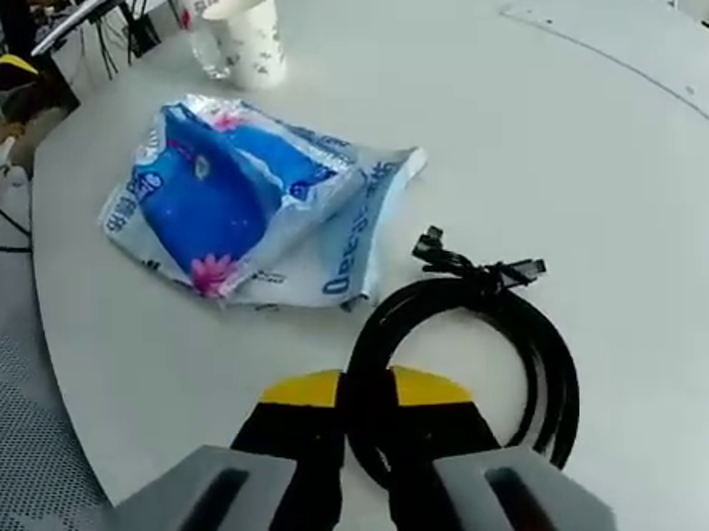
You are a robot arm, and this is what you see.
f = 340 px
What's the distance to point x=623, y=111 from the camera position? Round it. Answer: Approx. 20cm
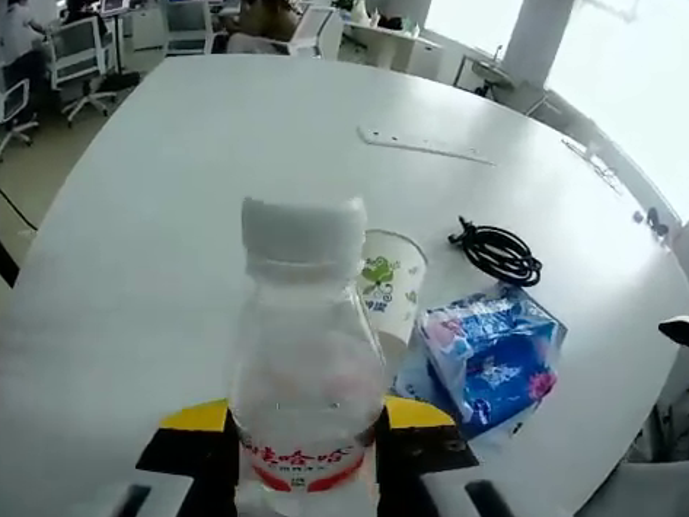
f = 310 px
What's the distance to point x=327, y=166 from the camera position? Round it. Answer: Approx. 39cm
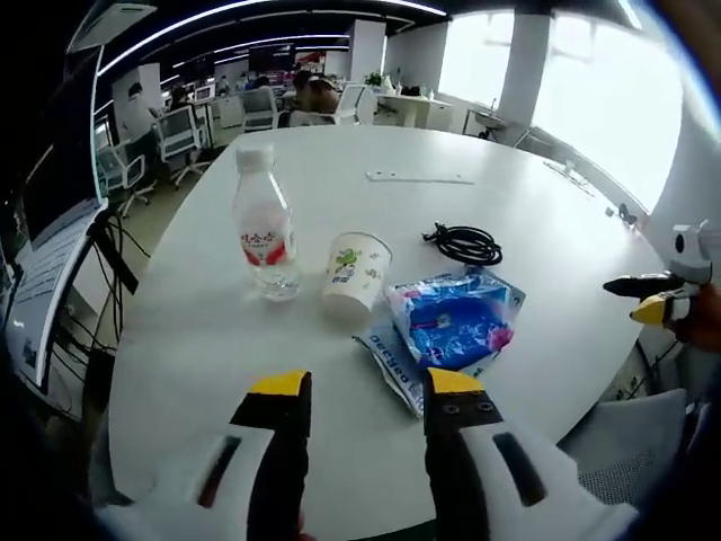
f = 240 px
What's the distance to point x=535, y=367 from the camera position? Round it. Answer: Approx. 22cm
